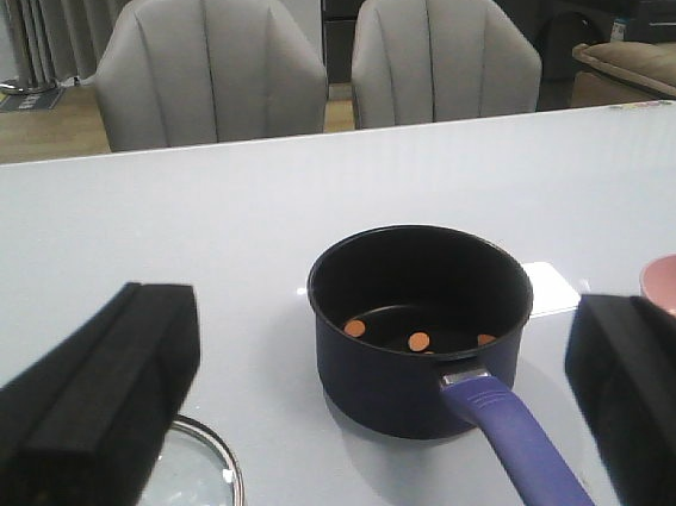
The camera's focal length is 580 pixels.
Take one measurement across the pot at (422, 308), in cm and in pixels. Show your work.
True size: about 13.5 cm
Edges: (338, 406), (517, 356)
Apparent size = sqrt((517 - 338)^2 + (406 - 356)^2) = 186 px
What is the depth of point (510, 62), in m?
1.434
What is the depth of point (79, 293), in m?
0.571
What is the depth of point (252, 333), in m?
0.518
